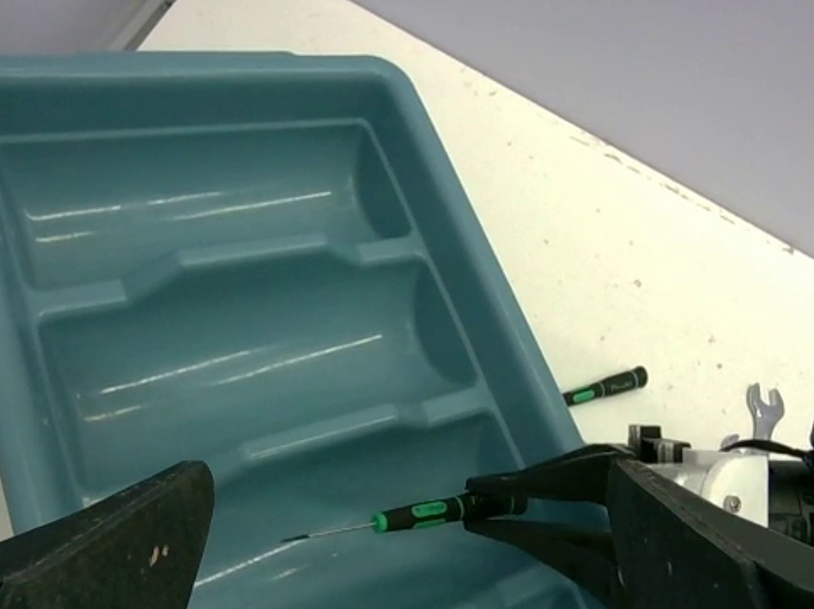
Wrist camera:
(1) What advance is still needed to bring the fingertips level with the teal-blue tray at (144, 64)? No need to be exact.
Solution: 13 inches
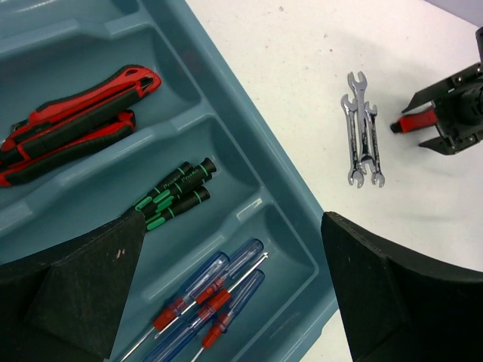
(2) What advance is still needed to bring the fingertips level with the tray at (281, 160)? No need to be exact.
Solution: 5 inches
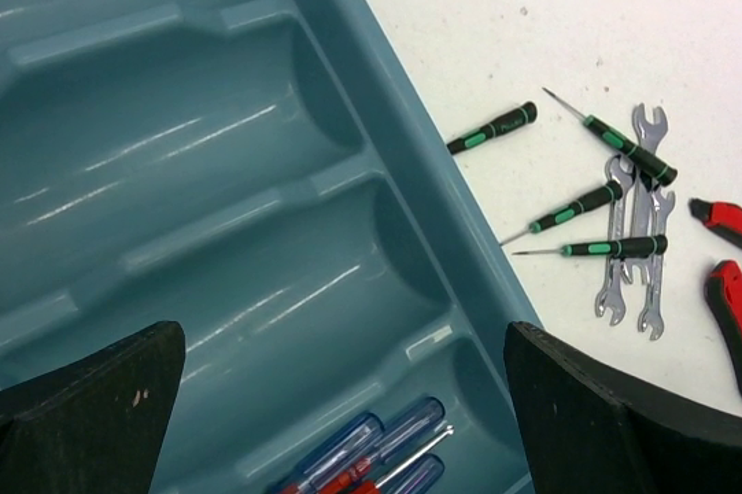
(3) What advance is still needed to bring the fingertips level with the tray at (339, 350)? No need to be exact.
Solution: 4 inches
